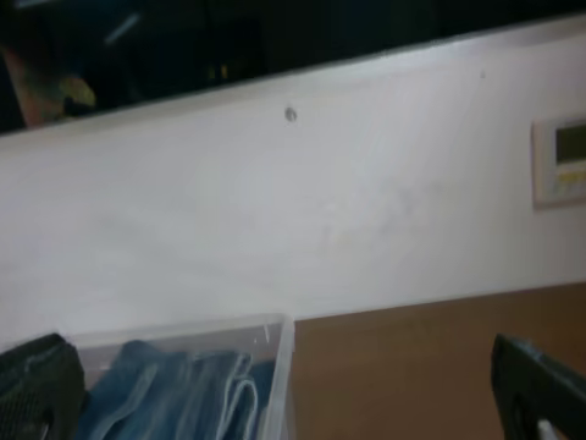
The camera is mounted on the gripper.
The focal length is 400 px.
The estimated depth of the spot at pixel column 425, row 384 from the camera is 0.474 metres.
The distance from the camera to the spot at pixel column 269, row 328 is 0.400 metres.
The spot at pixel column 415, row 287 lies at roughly 0.655 metres from the camera.
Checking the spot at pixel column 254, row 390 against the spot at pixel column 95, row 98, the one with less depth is the spot at pixel column 254, row 390.
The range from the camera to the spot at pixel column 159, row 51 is 0.620 metres.
